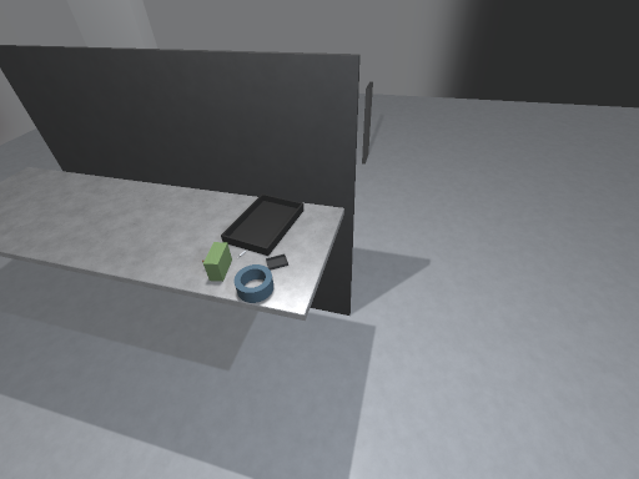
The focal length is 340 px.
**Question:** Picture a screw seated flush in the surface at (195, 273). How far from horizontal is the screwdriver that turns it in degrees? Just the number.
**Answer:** 90

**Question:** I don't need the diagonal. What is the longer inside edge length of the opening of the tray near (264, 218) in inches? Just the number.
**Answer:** 10.6

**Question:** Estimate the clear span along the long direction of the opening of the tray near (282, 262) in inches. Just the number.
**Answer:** 2.5

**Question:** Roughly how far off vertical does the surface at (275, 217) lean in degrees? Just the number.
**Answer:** 90

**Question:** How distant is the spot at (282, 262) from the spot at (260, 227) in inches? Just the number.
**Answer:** 8.2

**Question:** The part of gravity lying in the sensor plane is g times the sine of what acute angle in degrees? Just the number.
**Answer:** 49

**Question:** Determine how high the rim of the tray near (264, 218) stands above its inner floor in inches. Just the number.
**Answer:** 1.1

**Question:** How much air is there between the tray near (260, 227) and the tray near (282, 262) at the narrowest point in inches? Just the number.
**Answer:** 0.8

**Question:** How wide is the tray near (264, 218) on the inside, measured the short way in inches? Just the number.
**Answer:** 7.0

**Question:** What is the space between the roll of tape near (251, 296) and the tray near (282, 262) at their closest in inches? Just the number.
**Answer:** 1.0

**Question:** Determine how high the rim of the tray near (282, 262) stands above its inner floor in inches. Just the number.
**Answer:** 0.4

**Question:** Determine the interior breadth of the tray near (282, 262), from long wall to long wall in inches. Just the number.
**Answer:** 1.7

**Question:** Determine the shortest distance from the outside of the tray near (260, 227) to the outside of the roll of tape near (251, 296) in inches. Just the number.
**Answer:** 3.4

